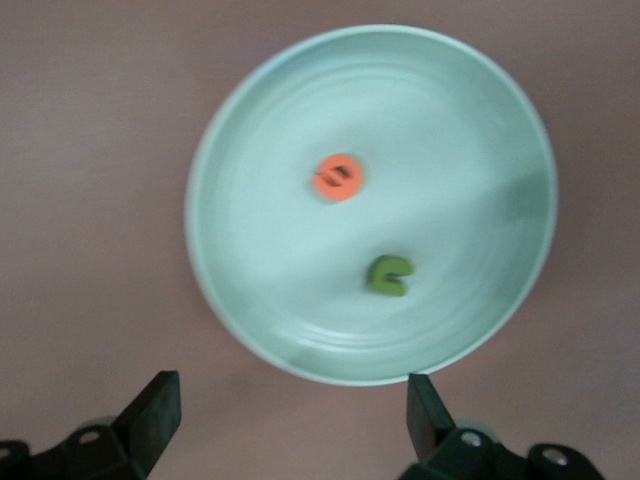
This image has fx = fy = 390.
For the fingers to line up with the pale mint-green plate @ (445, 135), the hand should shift eight centimetres right.
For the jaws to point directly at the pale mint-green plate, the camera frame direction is up.
